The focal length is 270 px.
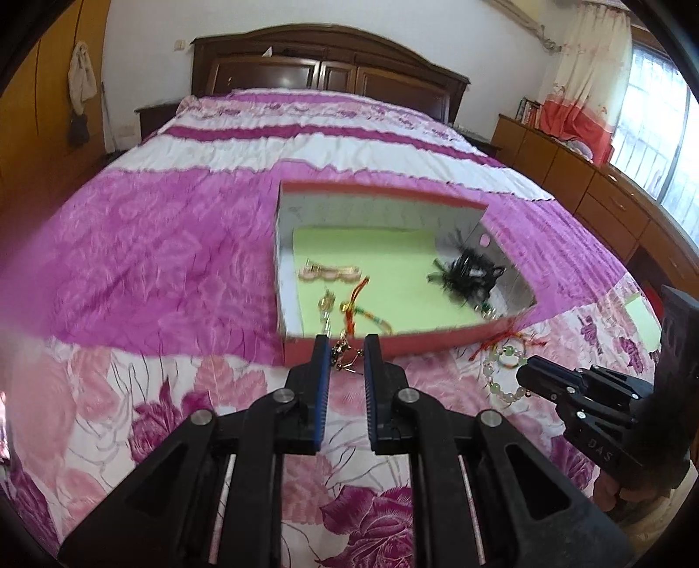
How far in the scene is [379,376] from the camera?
0.086m

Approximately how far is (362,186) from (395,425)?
0.836ft

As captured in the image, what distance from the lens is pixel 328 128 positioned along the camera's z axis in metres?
0.823

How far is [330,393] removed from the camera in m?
0.198

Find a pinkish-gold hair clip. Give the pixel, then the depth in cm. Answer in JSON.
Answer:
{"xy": [330, 272], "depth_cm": 28.7}

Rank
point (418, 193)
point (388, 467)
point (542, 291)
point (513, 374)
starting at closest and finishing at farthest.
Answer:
point (388, 467)
point (513, 374)
point (418, 193)
point (542, 291)

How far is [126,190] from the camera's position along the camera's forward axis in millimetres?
351

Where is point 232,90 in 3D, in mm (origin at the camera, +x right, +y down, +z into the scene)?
(-719, -1202, 1286)

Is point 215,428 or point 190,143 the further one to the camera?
point 190,143

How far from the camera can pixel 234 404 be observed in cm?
17.1

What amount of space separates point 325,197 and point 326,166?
0.905 feet

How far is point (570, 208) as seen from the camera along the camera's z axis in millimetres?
1284

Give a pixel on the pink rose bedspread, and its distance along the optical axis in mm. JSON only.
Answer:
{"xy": [153, 261], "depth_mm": 242}

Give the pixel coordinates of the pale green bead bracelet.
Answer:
(502,375)

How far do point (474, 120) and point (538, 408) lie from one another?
241.5 cm

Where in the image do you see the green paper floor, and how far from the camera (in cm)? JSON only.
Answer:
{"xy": [415, 302], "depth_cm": 28.5}

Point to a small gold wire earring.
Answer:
[344, 355]

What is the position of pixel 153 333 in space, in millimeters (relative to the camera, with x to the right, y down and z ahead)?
(-176, 49, 197)

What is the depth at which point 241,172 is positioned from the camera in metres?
0.455

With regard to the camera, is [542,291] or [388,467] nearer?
[388,467]

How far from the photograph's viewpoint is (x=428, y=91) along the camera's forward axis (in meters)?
1.564

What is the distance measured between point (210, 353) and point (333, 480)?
13.5cm
